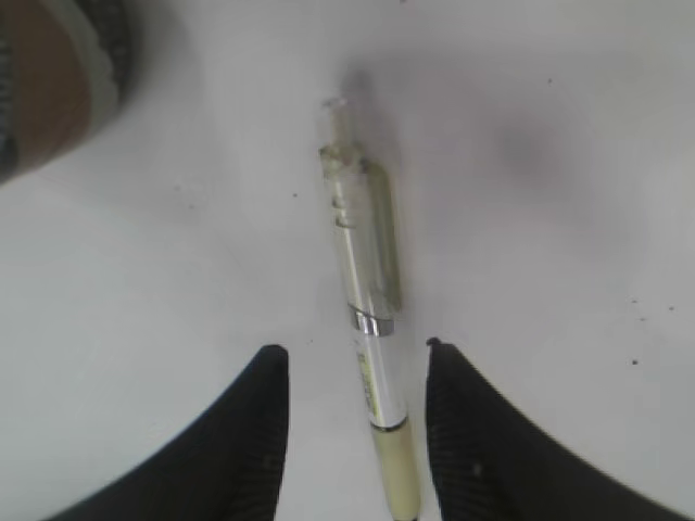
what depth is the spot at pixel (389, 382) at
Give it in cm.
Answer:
15.3 cm
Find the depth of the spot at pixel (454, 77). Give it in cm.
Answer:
12.6 cm
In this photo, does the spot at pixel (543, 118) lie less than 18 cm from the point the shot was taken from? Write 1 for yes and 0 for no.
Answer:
1
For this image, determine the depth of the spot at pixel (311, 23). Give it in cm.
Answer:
12.3 cm
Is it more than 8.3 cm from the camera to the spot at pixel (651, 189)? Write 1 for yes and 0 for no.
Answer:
1
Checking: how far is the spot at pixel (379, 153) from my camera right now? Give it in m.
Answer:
0.134 m
